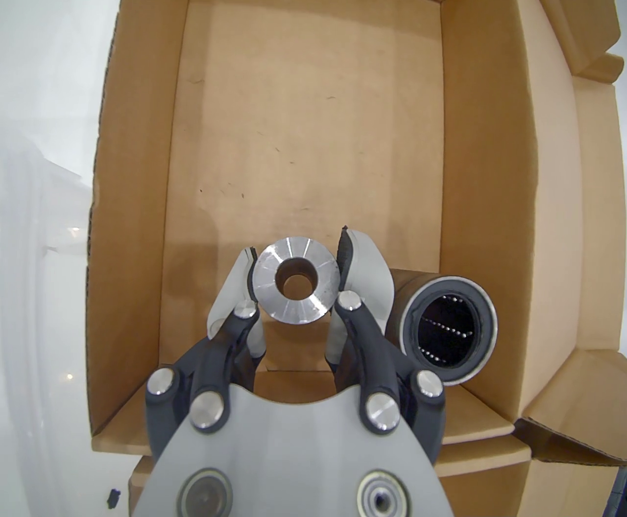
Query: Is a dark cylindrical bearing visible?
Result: Yes
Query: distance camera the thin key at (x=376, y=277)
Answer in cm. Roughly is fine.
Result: Not in frame
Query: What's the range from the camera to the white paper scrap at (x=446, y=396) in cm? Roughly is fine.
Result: White paper scrap not found
